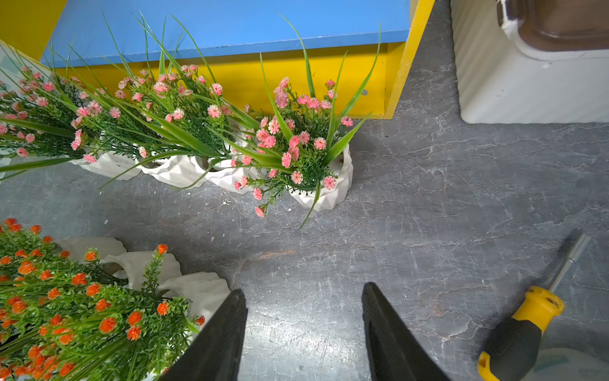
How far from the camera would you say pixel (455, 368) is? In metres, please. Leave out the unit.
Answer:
0.238
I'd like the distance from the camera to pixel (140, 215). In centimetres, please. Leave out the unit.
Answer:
37.8
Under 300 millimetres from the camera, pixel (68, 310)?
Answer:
yes
